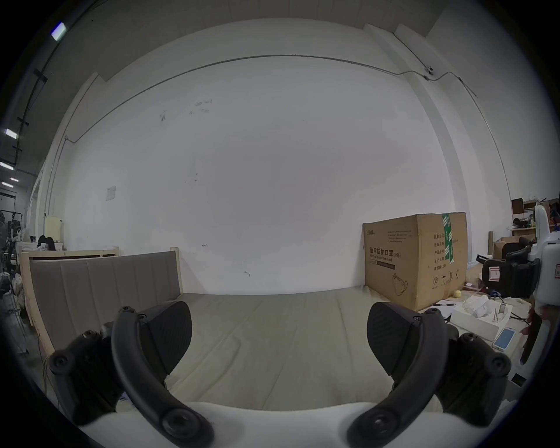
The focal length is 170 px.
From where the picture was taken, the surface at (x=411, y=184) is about 1.24 meters away.
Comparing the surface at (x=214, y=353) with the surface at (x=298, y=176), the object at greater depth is the surface at (x=298, y=176).
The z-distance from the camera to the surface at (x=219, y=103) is 1.32 meters.
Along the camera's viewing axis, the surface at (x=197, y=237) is 1.22 meters out.
